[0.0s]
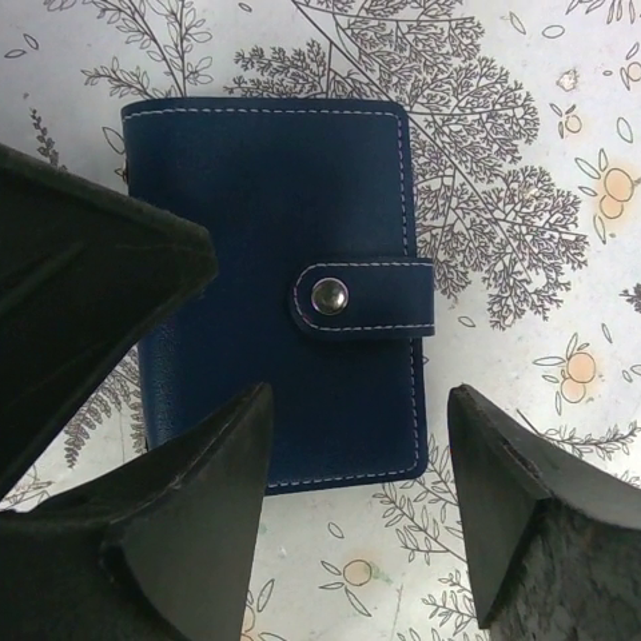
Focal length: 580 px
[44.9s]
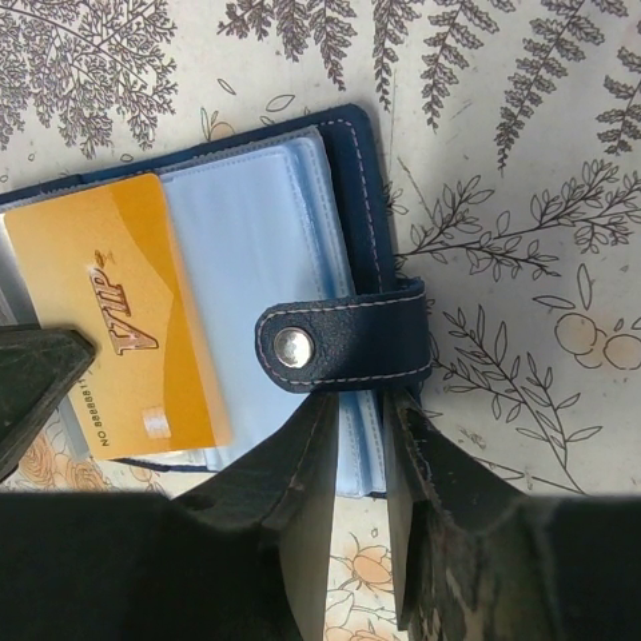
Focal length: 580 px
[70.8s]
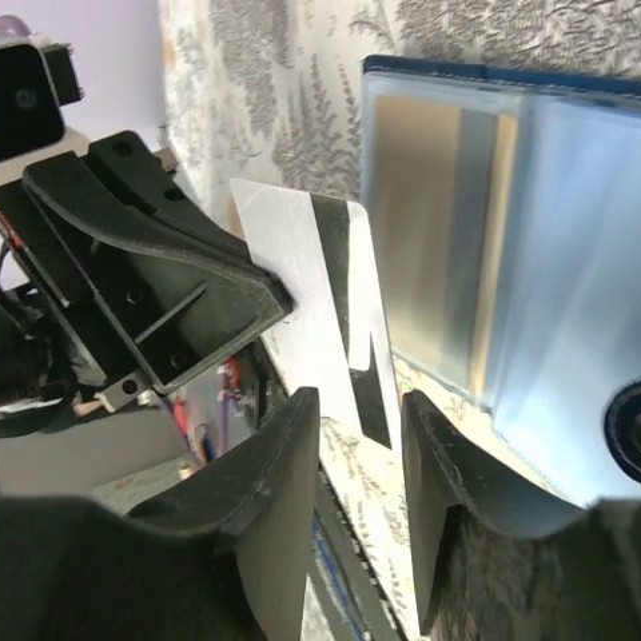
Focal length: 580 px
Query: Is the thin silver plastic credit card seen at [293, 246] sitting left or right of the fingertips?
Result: left
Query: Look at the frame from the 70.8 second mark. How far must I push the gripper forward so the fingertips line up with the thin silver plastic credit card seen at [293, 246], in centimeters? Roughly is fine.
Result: 4
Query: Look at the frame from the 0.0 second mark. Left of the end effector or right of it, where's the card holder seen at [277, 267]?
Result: left
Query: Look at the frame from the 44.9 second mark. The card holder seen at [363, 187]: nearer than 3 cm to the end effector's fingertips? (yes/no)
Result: no
